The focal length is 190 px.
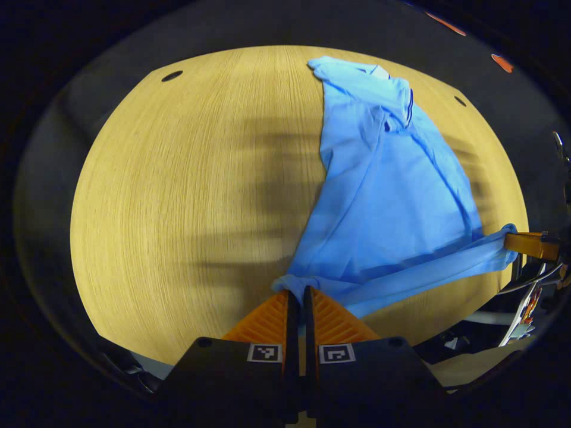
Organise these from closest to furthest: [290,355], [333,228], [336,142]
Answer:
1. [290,355]
2. [333,228]
3. [336,142]

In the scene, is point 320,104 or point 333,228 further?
point 320,104

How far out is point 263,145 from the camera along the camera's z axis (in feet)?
0.73

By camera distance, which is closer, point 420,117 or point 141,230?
point 141,230

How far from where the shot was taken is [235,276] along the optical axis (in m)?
0.19

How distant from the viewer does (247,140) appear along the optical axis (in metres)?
0.22

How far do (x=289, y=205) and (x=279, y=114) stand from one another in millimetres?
153

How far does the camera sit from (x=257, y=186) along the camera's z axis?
0.21m

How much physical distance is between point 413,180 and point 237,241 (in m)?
0.24

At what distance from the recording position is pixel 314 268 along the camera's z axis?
0.18 meters

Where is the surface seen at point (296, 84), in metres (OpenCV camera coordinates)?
(0.012, -0.250, 0.253)

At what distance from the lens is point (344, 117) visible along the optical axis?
0.749 ft

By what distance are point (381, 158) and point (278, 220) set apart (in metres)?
0.16

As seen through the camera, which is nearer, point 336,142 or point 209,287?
point 209,287

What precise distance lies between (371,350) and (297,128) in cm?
26.4

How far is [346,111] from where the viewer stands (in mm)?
231

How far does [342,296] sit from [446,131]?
0.41 m

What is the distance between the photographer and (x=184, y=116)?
0.23 metres

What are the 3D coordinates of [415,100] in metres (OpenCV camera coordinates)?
(0.268, -0.284, 0.263)

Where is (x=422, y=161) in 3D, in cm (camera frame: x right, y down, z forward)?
(20.3, -9.3, 22.1)

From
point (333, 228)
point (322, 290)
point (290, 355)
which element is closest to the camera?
point (290, 355)

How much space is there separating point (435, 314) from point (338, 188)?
0.827 ft

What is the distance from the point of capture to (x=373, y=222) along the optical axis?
19.8 cm
